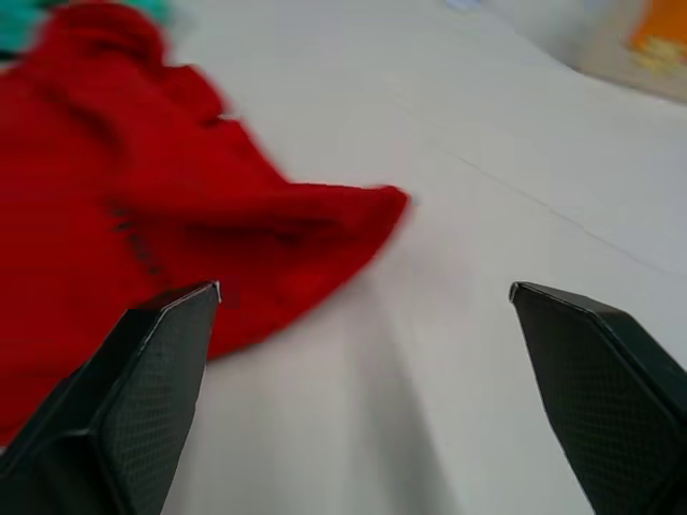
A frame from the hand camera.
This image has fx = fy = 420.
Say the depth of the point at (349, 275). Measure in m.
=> about 0.168 meters
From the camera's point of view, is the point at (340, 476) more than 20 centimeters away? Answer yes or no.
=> no
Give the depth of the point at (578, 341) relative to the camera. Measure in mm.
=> about 75 millimeters
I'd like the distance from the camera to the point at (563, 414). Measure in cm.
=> about 8.1 centimeters
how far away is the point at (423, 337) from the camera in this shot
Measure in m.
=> about 0.166 meters
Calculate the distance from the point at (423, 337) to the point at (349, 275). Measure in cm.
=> about 3.8 centimeters
